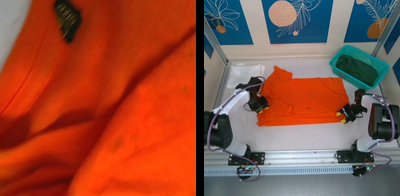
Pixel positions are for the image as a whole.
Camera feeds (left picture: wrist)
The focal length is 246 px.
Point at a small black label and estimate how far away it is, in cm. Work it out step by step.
Position in the image: (67, 17)
Endpoints: (58, 21), (80, 13)
Size in the image = sqrt((80 - 58)^2 + (21 - 13)^2) = 23 px
Actual size: about 1.2 cm
Depth = focal length * actual size / size in the image = 246 * 1.2 / 23 = 12.8 cm
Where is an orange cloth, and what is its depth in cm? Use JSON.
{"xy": [178, 96], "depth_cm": 15.0}
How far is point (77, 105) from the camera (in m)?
0.140
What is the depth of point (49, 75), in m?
0.130
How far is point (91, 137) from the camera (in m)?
0.148
